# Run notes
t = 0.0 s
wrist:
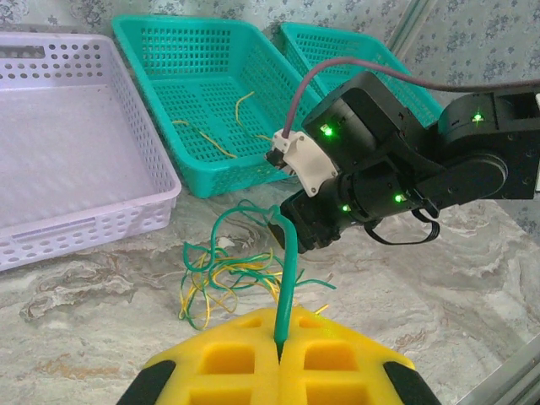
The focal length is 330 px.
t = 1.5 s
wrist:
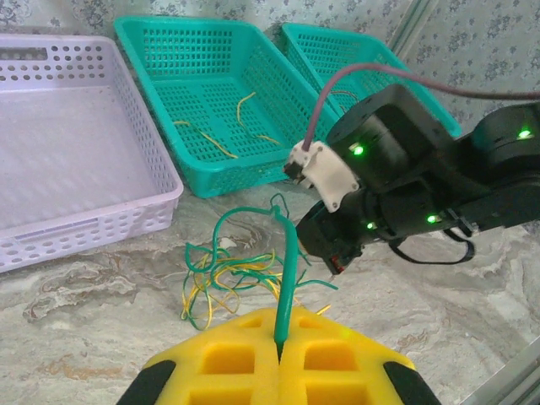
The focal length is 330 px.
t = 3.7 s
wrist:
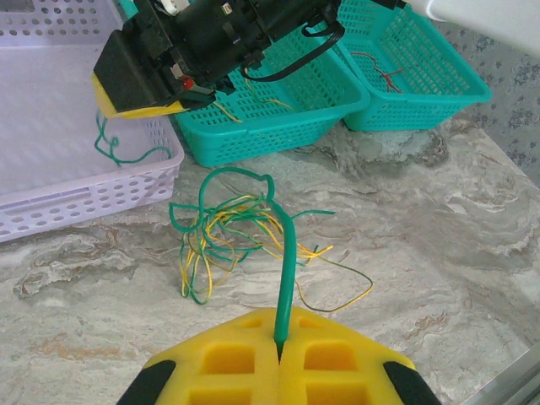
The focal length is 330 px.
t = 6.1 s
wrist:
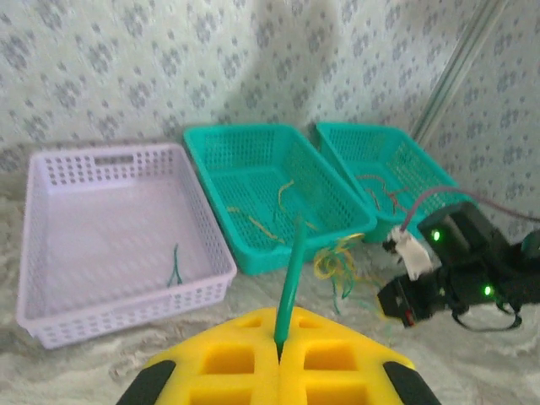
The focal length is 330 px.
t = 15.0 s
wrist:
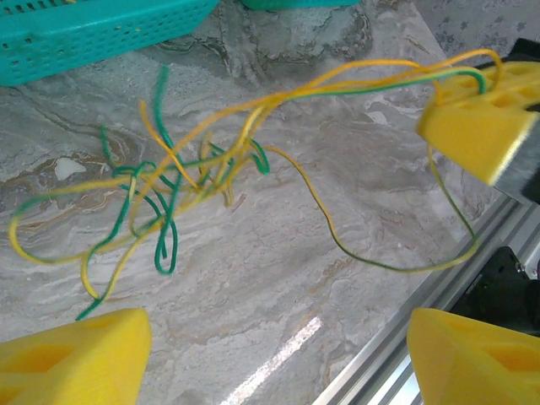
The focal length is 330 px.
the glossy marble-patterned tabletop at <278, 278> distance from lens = 321 mm
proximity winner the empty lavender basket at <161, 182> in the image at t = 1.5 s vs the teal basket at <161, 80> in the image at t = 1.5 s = The empty lavender basket
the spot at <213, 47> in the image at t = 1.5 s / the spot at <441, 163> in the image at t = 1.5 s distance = 529 mm
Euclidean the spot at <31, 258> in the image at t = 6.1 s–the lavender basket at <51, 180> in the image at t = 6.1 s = 212 mm
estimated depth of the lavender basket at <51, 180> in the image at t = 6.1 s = 586 mm
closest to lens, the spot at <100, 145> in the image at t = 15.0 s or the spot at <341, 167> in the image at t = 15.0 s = The spot at <100, 145> in the image at t = 15.0 s
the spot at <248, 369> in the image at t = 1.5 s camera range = 71 mm
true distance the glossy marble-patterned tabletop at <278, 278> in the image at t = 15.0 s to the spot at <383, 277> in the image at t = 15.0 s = 132 mm
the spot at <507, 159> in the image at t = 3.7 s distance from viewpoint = 641 mm
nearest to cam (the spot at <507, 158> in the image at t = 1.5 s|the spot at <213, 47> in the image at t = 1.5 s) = The spot at <507, 158> in the image at t = 1.5 s
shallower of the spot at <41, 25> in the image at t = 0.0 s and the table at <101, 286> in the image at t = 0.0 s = The table at <101, 286> in the image at t = 0.0 s
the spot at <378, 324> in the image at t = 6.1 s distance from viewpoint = 537 mm
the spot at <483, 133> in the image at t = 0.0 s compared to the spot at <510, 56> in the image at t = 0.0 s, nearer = The spot at <483, 133> in the image at t = 0.0 s
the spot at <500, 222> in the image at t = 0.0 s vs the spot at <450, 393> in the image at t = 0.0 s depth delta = 247 mm
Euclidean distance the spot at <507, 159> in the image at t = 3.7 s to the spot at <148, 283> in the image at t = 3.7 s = 680 mm
